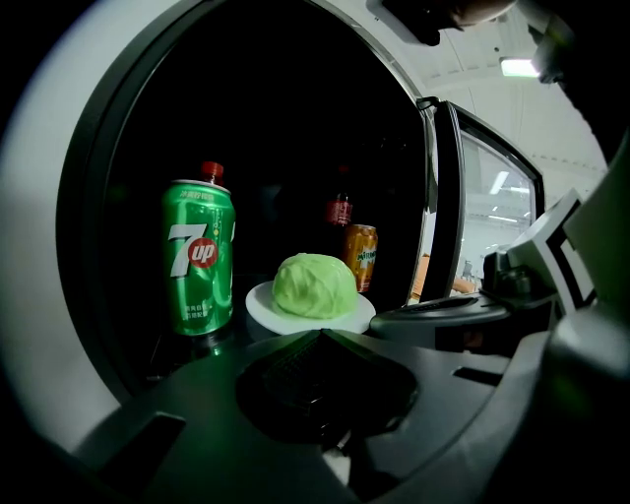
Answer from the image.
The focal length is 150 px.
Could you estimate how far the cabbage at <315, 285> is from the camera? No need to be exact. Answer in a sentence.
Seen from the camera, the cabbage at <315, 285> lies at a depth of 14 centimeters.
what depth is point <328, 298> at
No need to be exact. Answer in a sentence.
Looking through the camera, point <328, 298> is about 15 centimeters away.
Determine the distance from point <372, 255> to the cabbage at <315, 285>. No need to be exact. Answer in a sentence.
The Euclidean distance from point <372, 255> to the cabbage at <315, 285> measures 14 centimeters.
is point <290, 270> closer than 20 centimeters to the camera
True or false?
True.
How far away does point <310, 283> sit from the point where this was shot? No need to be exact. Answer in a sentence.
Relative to the camera, point <310, 283> sits at a depth of 15 centimeters.
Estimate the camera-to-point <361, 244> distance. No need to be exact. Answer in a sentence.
The z-distance from the camera to point <361, 244> is 24 centimeters.
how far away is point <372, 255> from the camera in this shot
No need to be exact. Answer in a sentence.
Measured from the camera, point <372, 255> is 25 centimeters away.
